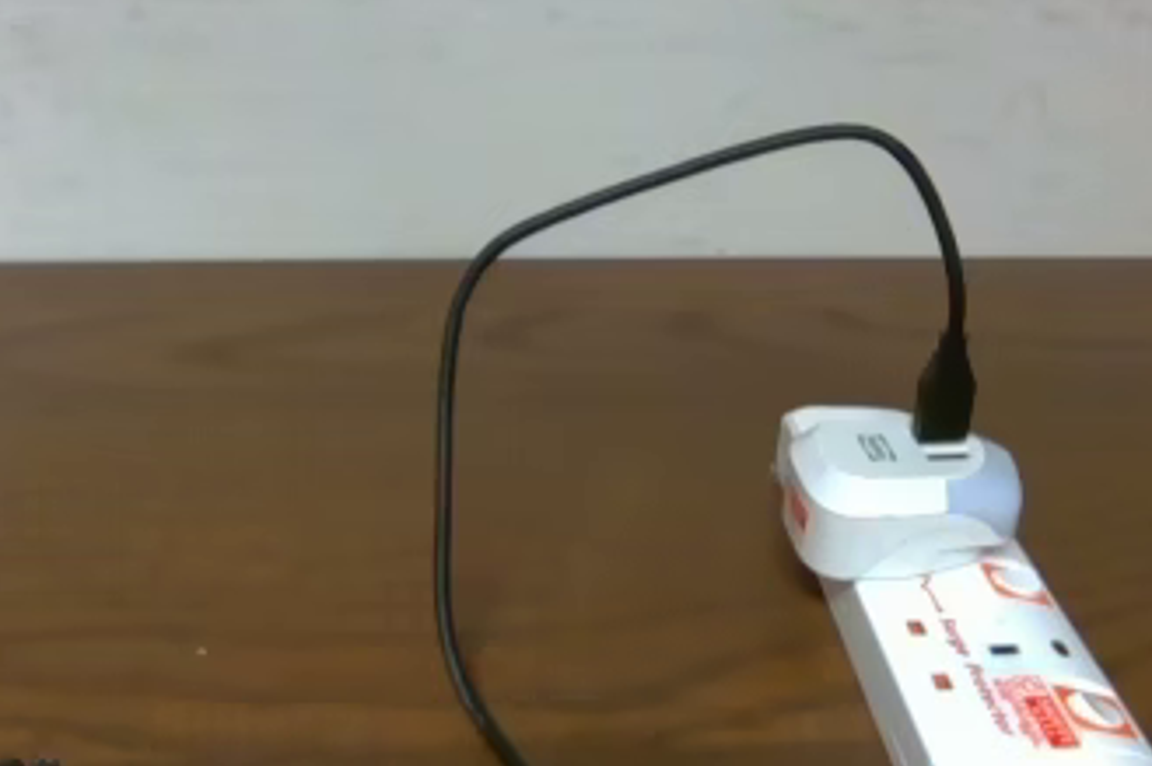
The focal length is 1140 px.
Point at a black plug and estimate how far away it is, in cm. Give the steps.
Position in the image: (943, 383)
Opposite edges: (945, 334), (945, 442)
Size in pixels = 442 - 334 = 108 px
Physical size ~ 3.4 cm
Depth = focal length * physical size / size in pixels = 1140 * 3.4 / 108 = 35.9 cm
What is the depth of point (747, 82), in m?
0.575
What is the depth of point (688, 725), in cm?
32.6
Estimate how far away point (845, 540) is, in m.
0.341
